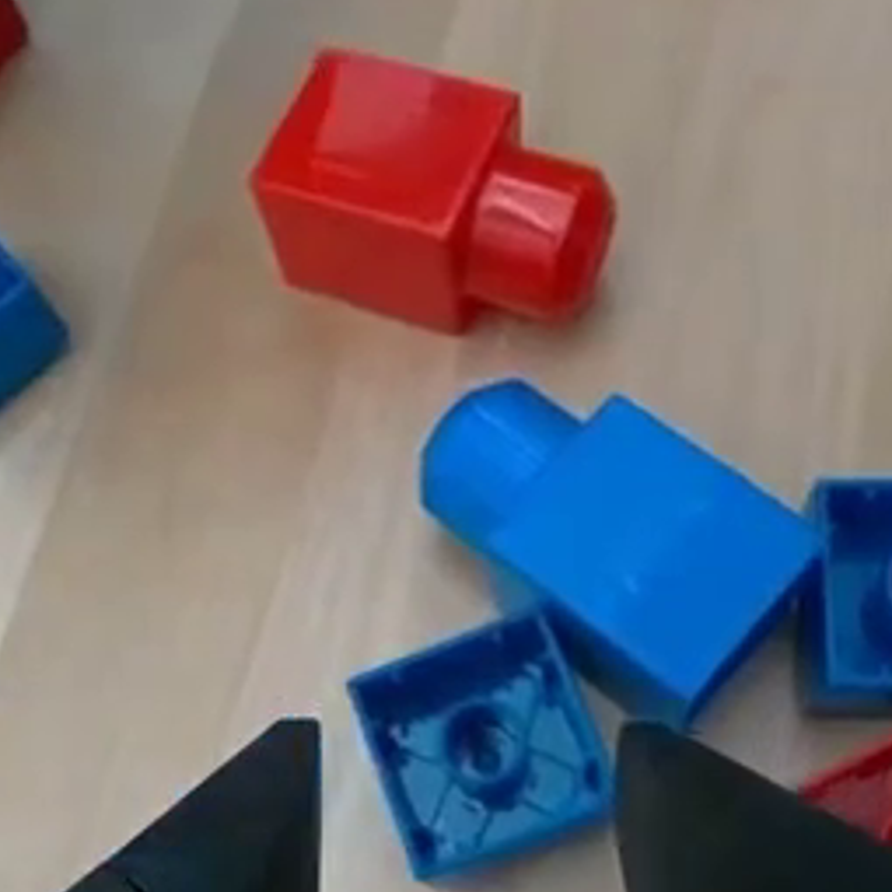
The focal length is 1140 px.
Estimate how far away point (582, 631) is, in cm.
16.3
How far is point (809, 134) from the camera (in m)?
0.213
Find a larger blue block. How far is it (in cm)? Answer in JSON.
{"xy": [620, 550], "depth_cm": 16.2}
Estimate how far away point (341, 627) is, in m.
0.197
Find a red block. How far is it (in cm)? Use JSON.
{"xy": [421, 194], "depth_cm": 18.7}
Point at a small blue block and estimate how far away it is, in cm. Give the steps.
Position in the image: (470, 739)
Endpoints: (444, 641), (525, 853)
Span in pixels = √((525 - 444)² + (853 - 641)²) = 227 px
Real span ≈ 3.3 cm
Depth = focal length · real span / span in pixels = 1140 · 3.3 / 227 = 16.6 cm
